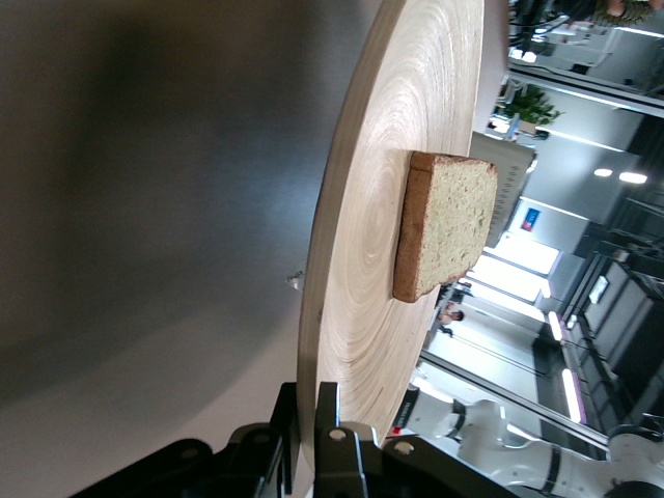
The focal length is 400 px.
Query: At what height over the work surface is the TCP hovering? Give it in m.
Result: 0.092m
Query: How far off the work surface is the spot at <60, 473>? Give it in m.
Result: 0.000m
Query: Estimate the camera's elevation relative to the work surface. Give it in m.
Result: 0.125m
